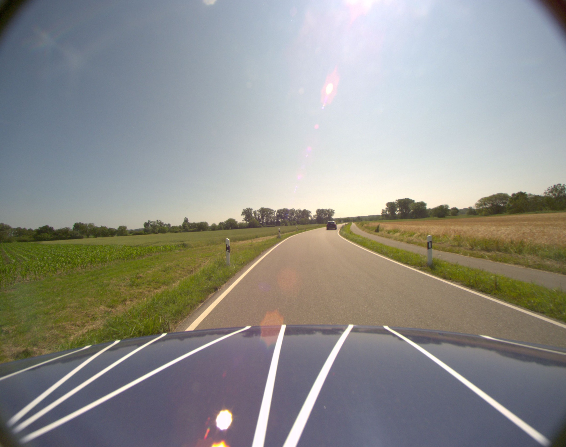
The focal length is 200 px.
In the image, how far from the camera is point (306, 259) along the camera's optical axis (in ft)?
29.3

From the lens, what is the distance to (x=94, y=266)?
45.0 ft

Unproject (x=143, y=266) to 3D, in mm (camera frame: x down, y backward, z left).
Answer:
(2527, -12454, 8836)

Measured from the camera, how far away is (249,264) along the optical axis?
26.3 feet

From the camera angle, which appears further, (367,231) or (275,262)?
(367,231)

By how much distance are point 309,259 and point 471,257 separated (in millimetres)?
7543

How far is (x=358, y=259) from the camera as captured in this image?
29.0 ft

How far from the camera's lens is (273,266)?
25.6 feet

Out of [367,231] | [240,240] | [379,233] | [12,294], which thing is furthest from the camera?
[367,231]

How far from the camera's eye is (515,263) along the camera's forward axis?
24.4 ft

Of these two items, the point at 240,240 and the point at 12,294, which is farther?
the point at 240,240

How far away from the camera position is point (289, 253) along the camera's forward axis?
10.8m

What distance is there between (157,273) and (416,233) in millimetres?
19468

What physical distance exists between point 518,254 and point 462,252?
1.94 metres

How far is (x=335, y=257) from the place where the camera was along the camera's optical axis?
374 inches

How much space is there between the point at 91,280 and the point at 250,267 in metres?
7.72

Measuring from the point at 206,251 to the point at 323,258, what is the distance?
488 inches

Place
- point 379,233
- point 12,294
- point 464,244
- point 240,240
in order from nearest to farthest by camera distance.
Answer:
1. point 12,294
2. point 464,244
3. point 379,233
4. point 240,240

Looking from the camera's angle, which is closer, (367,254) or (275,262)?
(275,262)

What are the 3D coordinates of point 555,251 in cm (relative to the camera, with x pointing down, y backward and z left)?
(99, -756, -1032)

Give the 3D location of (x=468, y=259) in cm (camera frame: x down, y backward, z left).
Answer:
(155, -906, -843)

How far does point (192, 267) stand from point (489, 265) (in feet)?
45.8

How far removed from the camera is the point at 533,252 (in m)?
7.95
